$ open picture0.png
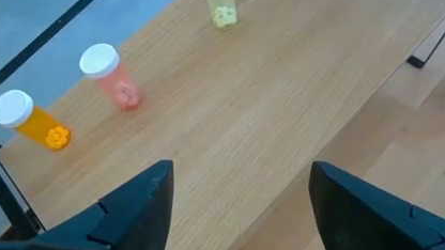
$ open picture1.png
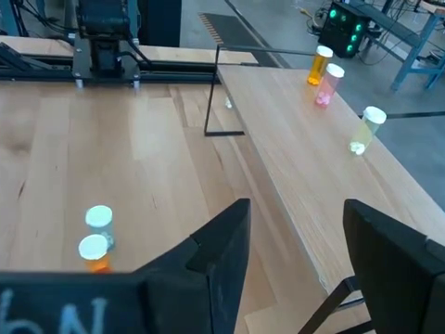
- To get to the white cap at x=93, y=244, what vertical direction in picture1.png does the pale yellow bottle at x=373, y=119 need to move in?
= down
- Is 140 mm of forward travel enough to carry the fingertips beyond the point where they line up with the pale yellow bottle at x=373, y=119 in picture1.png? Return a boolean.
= False
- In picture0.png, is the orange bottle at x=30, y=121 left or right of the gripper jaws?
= left
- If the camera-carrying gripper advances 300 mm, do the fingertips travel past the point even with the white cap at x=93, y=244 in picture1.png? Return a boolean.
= True
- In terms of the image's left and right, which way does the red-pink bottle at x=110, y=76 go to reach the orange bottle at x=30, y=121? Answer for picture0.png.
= left
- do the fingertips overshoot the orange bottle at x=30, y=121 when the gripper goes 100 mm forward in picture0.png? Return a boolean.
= False
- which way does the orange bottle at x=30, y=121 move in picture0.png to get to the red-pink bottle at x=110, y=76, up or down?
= up
